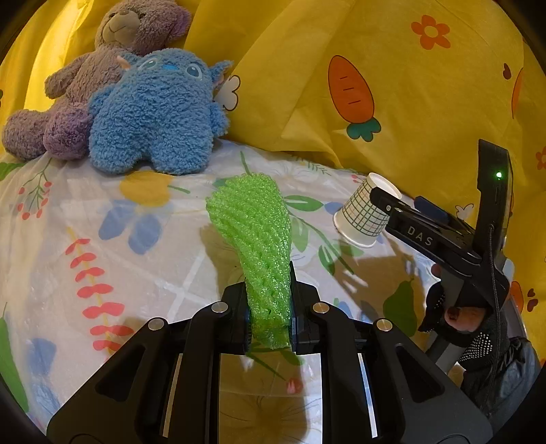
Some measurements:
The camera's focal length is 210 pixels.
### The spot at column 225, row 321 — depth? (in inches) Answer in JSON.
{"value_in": 2.9}

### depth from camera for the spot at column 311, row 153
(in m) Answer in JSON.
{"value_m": 0.344}

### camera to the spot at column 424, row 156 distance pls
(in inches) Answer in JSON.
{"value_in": 11.7}

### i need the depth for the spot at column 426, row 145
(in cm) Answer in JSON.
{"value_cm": 28.4}

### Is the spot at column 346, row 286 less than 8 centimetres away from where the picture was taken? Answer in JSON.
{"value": false}

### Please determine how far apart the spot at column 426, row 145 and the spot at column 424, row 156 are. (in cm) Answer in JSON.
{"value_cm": 2.3}

